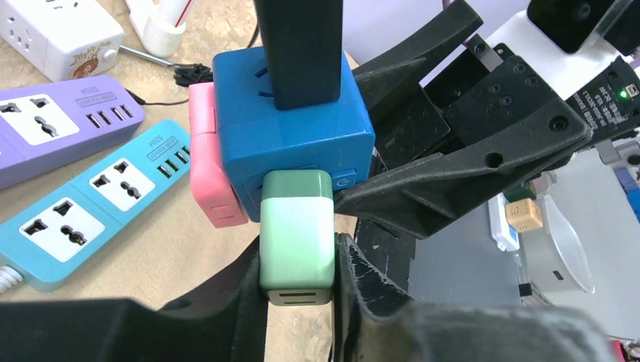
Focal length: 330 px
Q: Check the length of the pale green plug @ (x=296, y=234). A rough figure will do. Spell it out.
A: five centimetres
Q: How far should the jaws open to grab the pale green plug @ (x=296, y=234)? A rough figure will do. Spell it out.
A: three centimetres
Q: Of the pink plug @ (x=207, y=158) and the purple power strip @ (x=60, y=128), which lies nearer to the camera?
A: the pink plug
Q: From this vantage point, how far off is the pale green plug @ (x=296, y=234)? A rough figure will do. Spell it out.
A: twelve centimetres
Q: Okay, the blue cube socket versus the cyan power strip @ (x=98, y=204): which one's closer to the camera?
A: the blue cube socket
